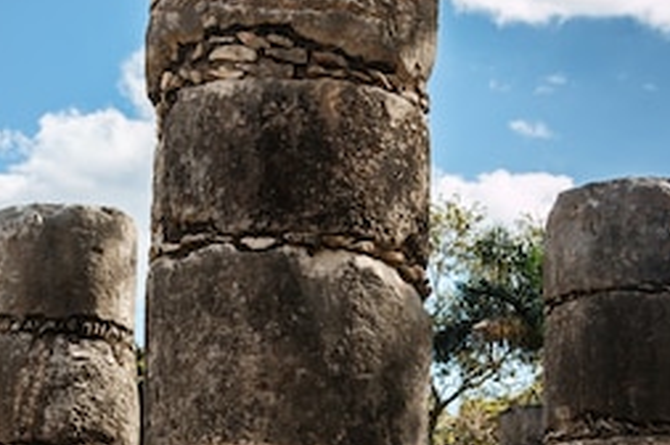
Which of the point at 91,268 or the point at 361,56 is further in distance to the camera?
the point at 91,268

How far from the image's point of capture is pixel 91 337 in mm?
10797

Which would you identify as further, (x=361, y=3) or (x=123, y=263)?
(x=123, y=263)

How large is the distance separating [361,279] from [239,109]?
0.70 metres

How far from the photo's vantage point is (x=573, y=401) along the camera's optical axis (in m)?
9.53

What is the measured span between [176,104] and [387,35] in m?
0.77

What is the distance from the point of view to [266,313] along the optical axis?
18.8 feet

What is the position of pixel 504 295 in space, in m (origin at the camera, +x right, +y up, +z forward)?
(3.85, -1.66, 40.05)

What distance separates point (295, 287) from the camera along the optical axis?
18.9 ft

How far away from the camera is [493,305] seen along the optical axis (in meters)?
40.1

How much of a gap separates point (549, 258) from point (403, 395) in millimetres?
4288

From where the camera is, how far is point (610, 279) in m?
9.52

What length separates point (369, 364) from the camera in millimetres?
5794

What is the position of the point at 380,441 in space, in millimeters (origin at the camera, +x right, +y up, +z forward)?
(148, -719, 5776)

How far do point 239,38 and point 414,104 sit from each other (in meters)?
0.69

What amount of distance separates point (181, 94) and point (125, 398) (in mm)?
5100

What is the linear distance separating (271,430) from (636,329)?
164 inches

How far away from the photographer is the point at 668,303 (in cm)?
943

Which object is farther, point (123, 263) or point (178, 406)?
point (123, 263)

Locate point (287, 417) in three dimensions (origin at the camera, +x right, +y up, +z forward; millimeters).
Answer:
(-154, -626, 5655)

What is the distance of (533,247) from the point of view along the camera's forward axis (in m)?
41.4
